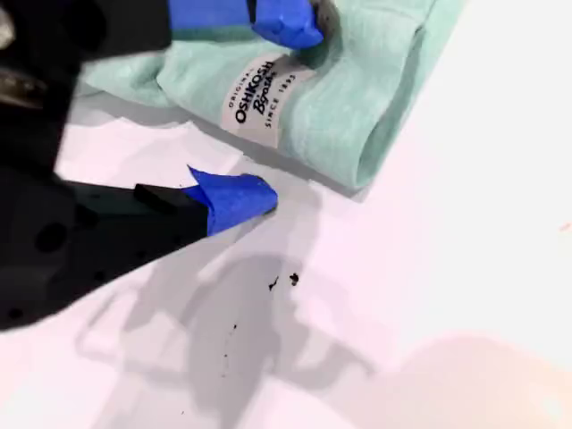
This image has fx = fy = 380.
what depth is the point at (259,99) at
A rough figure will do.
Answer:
About 11 cm
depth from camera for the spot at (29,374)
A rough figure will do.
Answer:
About 16 cm
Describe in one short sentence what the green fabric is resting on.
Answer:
The green fabric is resting on a white surface.
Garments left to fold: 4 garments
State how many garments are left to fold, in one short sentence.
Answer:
There are 4 garments left to fold.
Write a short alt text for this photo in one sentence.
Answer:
A black gripper with blue-covered fingertips reaches toward a mint green garment on a white surface.
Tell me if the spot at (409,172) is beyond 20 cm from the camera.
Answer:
No
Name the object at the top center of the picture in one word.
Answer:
Clothing
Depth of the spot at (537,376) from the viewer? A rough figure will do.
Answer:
About 9 cm
